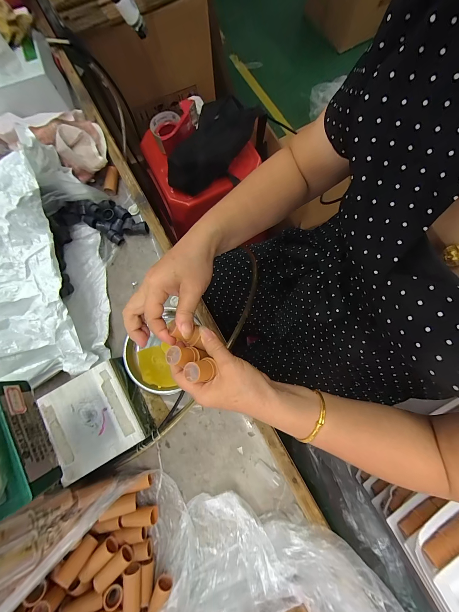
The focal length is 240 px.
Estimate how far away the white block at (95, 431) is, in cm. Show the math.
Endpoints: (51, 443), (141, 392)
Actual size ≈ 14.8 cm
Apparent size = √((141 - 51)² + (443 - 392)²) = 103 px
Depth = focal length · actual size / apparent size = 240 · 14.8 / 103 = 34.5 cm
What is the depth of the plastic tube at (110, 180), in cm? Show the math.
Endpoints: (113, 165), (109, 193)
Actual size ≈ 5.2 cm
Apparent size = √((113 - 109)² + (193 - 165)²) = 28 px
Depth = focal length · actual size / apparent size = 240 · 5.2 / 28 = 44.6 cm
